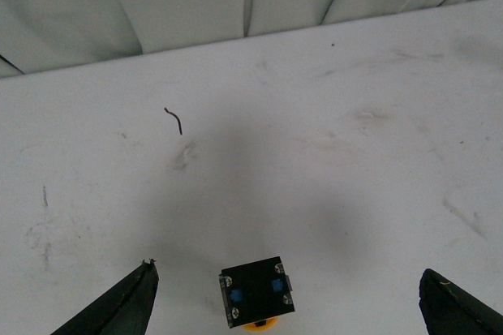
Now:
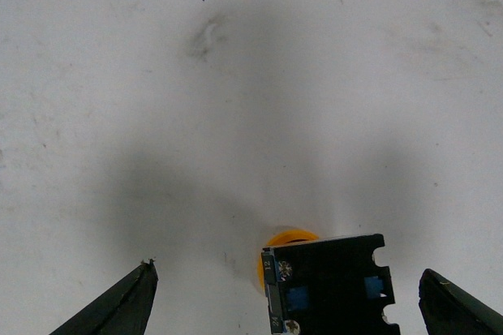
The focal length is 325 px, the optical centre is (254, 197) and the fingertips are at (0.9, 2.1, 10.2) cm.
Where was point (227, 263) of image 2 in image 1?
[207, 304]
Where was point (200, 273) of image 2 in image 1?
[189, 313]
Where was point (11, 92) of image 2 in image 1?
[58, 205]
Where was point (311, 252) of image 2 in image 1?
[241, 269]
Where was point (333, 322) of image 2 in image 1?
[256, 306]
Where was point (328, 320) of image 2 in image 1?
[253, 306]
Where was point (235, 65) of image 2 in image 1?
[205, 172]
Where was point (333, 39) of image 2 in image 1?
[267, 148]
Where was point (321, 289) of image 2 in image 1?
[248, 289]
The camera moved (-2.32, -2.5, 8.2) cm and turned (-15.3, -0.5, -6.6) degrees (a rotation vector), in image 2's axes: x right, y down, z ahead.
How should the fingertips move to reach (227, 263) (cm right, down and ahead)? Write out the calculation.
Match in image 1: (207, 304)
Lens distortion: small
Without the rotation = (207, 304) rotated by (15.3, 0.5, 6.6) degrees = (205, 208)
Parallax in y = 208 − 263 = -55 px
Pixels from centre = 208 − 197 = 11 px
Depth = (focal length × move down − pixels from centre × move ahead) / parallax = (325 × (-2.5) − 11 × 8.2) / (-55) = (-812.5 − 90.2) / (-55) = -902.7 / (-55) = 16.4 cm
Right of the camera = (x − centre x) × depth / focal length = (227 − 254) × 16.4 / 325 = -1.4 cm
Down from the camera = (y − centre y) × depth / focal length = (263 − 197) × 16.4 / 325 = 3.3 cm
Offset = (right, down, depth) − fingertips = (-1.4, 3.3, 16.4) − (0.9, 2.1, 10.2) = (-2.3, 1.2, 6.2) cm
Would closing now pinch that exact spot? no
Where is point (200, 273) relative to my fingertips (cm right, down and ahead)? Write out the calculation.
Match in image 1: (189, 313)
Lens distortion: small
Without the rotation = (189, 313) rotated by (15.3, 0.5, 6.6) degrees = (188, 214)
Parallax in y = 214 − 273 = -59 px
Pixels from centre = 214 − 197 = 17 px
Depth = (focal length × move down − pixels from centre × move ahead) / parallax = (325 × (-2.5) − 17 × 8.2) / (-59) = (-812.5 − 139.4) / (-59) = -951.9 / (-59) = 16.1 cm
Right of the camera = (x − centre x) × depth / focal length = (200 − 254) × 16.1 / 325 = -2.7 cm
Down from the camera = (y − centre y) × depth / focal length = (273 − 197) × 16.1 / 325 = 3.8 cm
Offset = (right, down, depth) − fingertips = (-2.7, 3.8, 16.1) − (0.9, 2.1, 10.2) = (-3.6, 1.7, 5.9) cm
Would closing now pinch that exact spot? no
